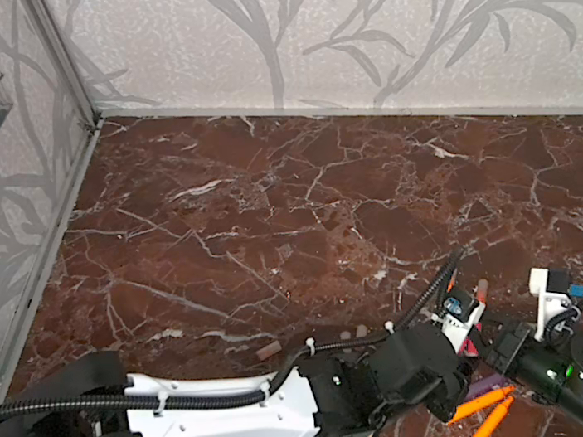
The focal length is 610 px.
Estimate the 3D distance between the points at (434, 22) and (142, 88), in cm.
59.7
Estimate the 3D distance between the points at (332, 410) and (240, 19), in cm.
75.7
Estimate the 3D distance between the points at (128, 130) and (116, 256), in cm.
29.6
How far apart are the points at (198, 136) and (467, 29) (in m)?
0.557
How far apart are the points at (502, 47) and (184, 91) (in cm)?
63.9
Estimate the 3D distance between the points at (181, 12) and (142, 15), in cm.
7.1
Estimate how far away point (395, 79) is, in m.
1.222
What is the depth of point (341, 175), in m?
1.142
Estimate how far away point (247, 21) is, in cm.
111.6
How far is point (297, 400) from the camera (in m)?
0.554
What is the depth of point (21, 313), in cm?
101.2
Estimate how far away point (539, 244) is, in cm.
104.5
